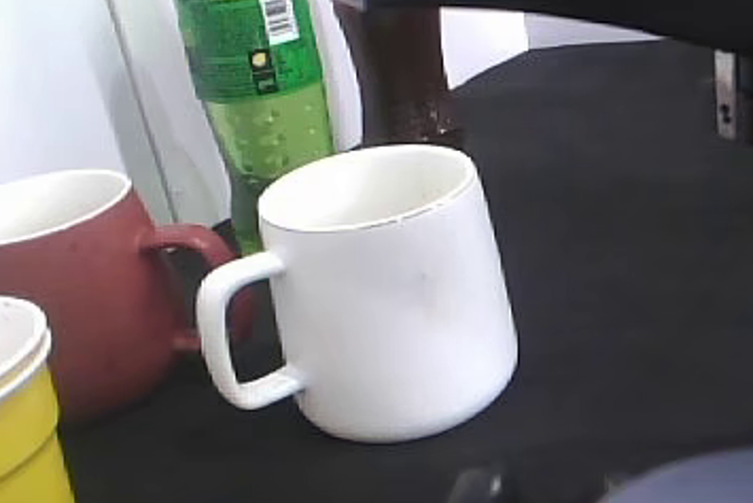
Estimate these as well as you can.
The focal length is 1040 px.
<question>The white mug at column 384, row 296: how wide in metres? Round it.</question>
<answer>0.11 m</answer>
